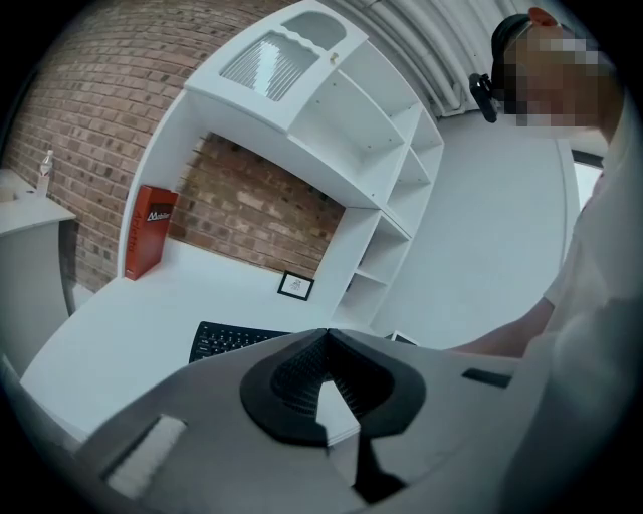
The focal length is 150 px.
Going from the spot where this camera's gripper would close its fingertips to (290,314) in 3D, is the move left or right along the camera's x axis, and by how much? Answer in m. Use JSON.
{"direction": "left", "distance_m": 0.134}

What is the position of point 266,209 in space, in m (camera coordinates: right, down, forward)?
(-0.257, -0.204, 0.642)

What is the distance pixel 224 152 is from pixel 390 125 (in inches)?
26.50

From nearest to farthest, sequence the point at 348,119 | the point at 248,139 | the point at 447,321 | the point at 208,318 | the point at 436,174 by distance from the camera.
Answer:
the point at 208,318
the point at 248,139
the point at 348,119
the point at 447,321
the point at 436,174

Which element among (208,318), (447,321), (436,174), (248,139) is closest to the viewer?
(208,318)

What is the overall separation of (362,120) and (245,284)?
848mm

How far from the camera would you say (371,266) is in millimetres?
840

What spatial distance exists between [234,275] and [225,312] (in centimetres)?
23.2

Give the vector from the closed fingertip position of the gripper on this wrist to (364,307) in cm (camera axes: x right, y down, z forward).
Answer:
(21.0, 23.7, 67.9)

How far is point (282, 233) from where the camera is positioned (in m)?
0.71

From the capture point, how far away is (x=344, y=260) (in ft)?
2.06

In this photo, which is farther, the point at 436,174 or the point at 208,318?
the point at 436,174

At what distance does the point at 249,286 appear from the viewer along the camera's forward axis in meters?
0.60

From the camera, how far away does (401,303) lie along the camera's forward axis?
31.26 inches

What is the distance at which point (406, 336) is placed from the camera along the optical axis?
26.8cm

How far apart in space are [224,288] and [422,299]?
93.0 cm

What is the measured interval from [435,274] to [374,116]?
2.649 feet

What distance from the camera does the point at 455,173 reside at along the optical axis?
2.543ft

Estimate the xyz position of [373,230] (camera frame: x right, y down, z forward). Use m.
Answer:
(0.187, -0.093, 0.561)

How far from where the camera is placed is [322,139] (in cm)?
58.0

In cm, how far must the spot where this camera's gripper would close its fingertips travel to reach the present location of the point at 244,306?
45.2

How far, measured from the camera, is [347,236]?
663 millimetres

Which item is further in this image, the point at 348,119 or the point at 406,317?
the point at 406,317

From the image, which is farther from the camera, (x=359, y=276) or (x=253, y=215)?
(x=359, y=276)

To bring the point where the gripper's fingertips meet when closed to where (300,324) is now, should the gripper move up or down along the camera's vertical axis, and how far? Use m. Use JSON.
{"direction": "down", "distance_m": 0.198}

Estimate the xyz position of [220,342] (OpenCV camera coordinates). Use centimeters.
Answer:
(-21.7, 18.6, 25.6)

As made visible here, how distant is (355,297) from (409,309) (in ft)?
1.03
